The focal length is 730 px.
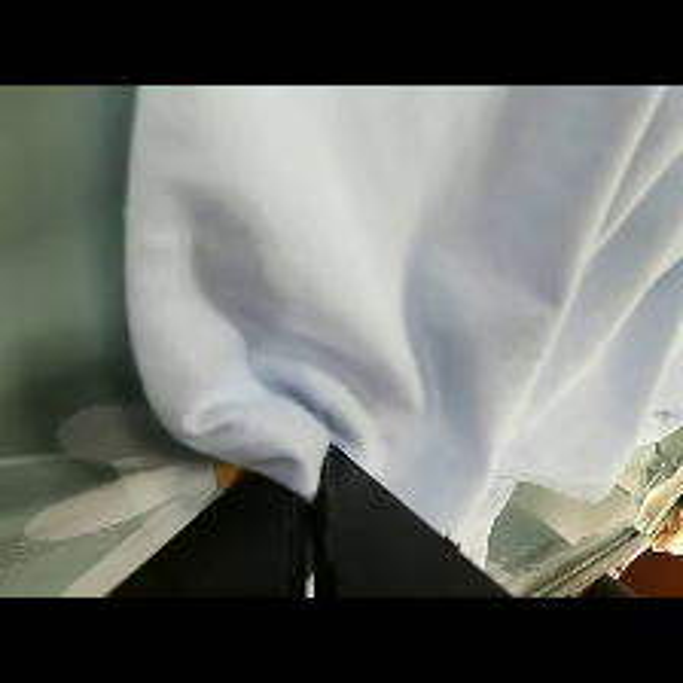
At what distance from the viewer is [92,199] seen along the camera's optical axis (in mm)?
97

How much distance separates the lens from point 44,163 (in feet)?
0.299

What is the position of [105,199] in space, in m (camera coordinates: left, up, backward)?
(0.029, 0.021, -0.098)

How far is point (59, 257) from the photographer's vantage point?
0.326ft

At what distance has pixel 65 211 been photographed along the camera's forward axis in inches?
3.79

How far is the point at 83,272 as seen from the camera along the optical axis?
0.102 metres

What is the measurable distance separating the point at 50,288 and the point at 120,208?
0.048 ft

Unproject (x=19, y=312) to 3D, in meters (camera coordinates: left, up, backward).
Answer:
(0.041, 0.006, -0.101)

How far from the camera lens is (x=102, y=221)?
100mm

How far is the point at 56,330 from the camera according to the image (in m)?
0.106

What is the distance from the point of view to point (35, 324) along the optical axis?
10.3 cm

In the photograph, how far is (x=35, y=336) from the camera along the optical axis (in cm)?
10.4

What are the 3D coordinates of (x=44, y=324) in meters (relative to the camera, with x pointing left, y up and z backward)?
(0.039, 0.004, -0.104)
